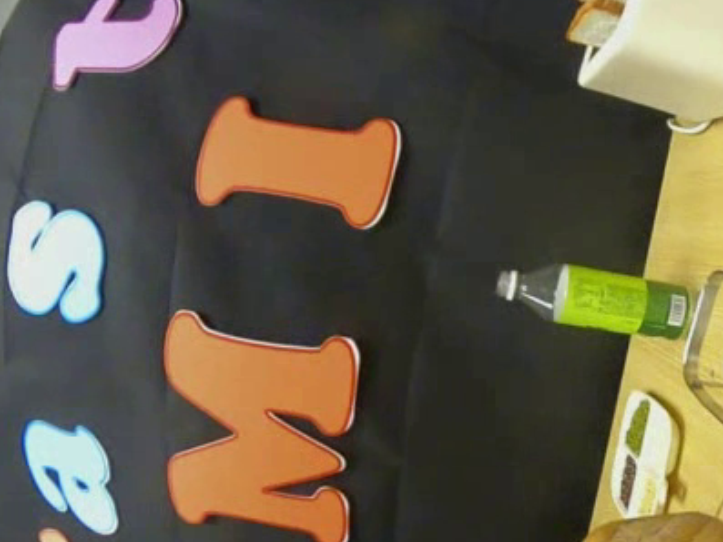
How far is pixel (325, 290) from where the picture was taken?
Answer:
80.9 cm.
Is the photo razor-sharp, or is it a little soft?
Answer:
A little soft
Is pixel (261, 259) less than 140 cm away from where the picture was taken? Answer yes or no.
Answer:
Yes.
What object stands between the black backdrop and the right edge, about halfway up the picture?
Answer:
A plastic bottle
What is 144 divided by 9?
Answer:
16
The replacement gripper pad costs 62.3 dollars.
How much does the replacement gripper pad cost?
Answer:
The replacement gripper pad costs 62.3 dollars.
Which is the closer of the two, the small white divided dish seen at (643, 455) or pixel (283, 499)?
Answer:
The small white divided dish seen at (643, 455).
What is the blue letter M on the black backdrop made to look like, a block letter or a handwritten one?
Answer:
The M is orange, not blue; it's a block letter.
